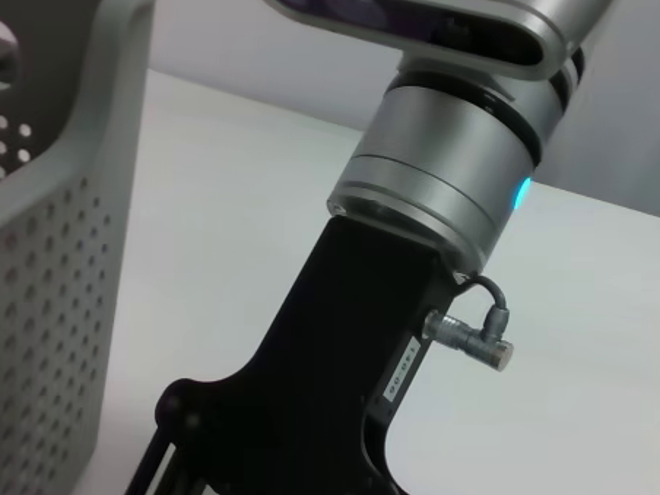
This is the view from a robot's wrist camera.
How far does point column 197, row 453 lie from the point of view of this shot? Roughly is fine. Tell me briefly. Close to 25 cm.
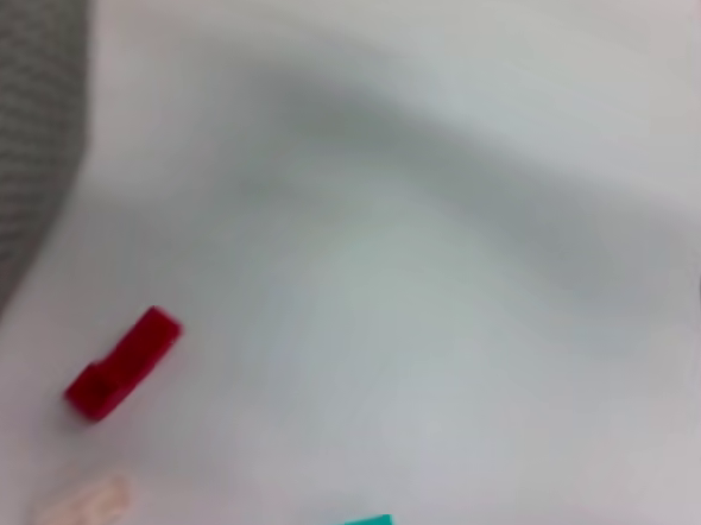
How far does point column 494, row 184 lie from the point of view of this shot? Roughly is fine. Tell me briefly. Close to 41 cm.
